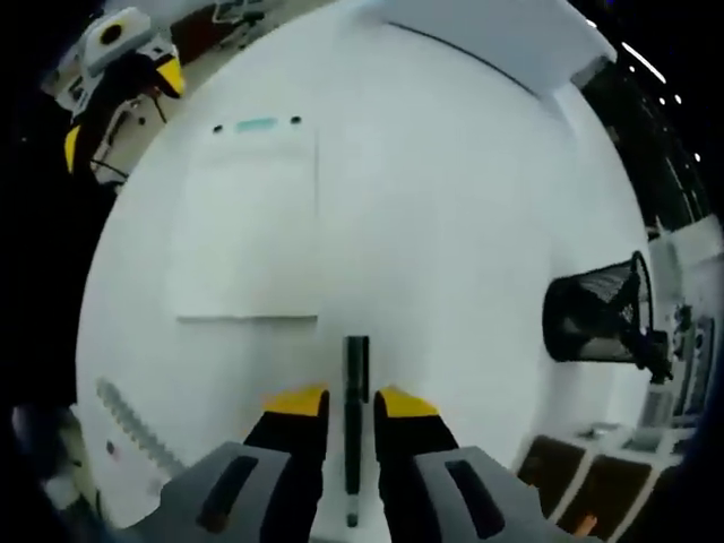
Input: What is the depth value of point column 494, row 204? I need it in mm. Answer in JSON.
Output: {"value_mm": 170}
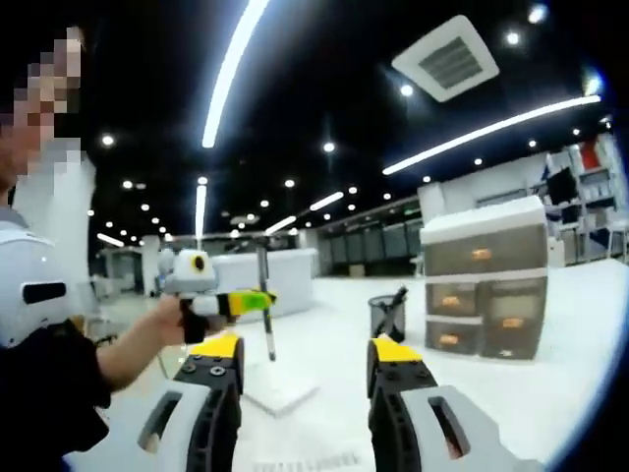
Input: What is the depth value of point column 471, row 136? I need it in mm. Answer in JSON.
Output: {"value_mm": 2267}
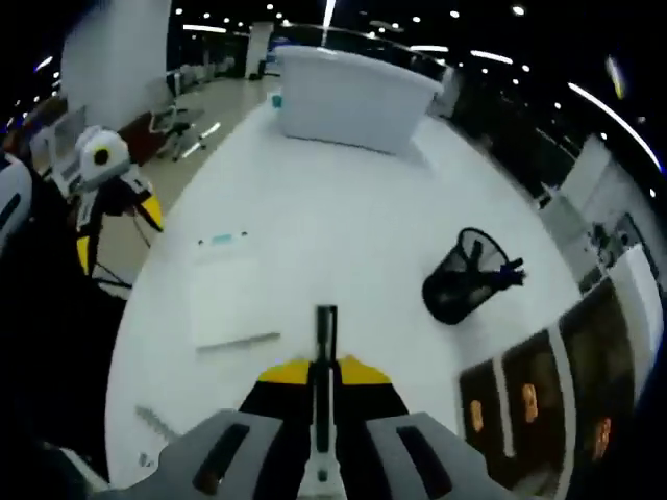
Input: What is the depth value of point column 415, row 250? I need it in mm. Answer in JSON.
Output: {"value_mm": 324}
